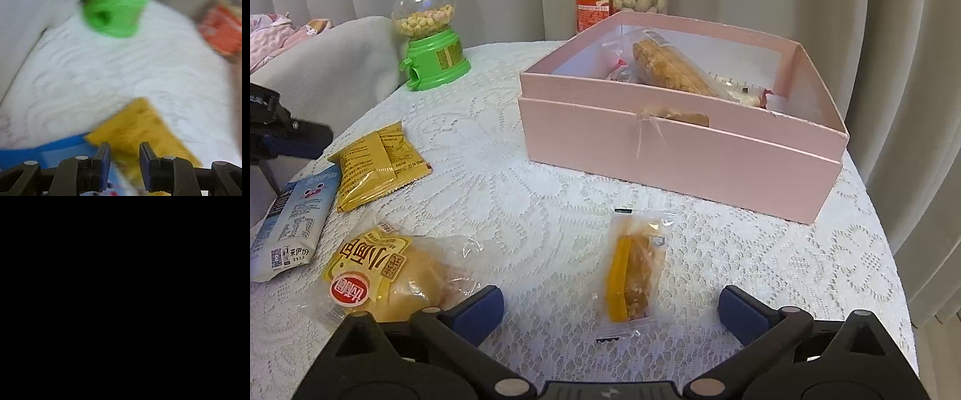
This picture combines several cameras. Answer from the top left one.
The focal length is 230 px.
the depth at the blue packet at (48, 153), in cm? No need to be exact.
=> 17 cm
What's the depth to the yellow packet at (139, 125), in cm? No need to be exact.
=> 20 cm
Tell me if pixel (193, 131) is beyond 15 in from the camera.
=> nope
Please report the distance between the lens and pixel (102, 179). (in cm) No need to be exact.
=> 10 cm
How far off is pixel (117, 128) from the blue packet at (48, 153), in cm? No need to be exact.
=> 6 cm
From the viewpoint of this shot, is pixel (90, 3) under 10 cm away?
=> nope
